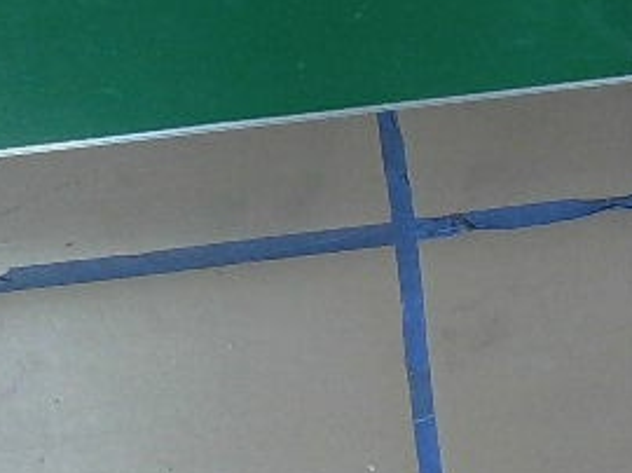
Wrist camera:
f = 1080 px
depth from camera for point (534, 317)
48 centimeters, roughly.
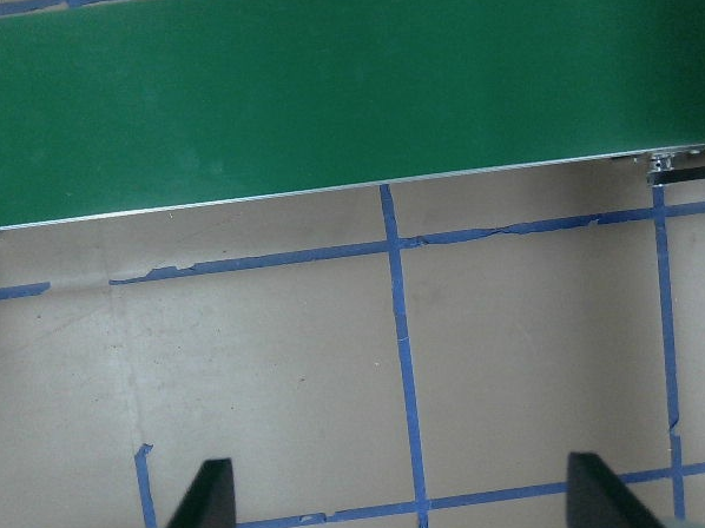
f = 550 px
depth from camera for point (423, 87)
40 centimeters, roughly.
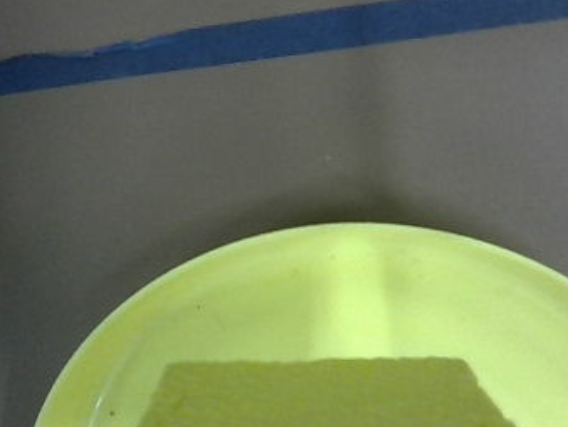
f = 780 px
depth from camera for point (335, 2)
21 centimeters, roughly.
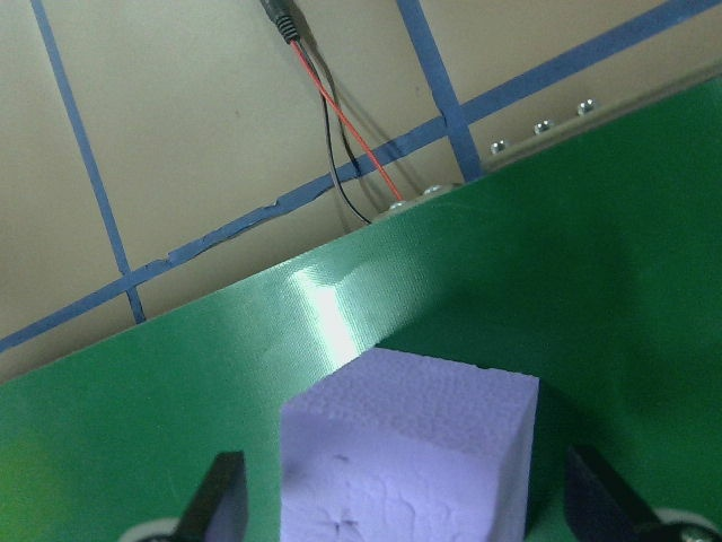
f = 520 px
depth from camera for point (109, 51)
33 centimeters, roughly.
